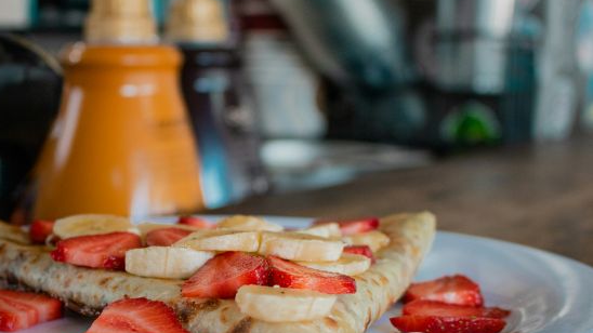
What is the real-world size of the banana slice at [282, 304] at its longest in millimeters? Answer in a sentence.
From one end to the other, the banana slice at [282, 304] is roughly 29 mm.
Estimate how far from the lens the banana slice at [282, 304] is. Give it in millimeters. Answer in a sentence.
The estimated depth of the banana slice at [282, 304] from the camera is 421 mm.
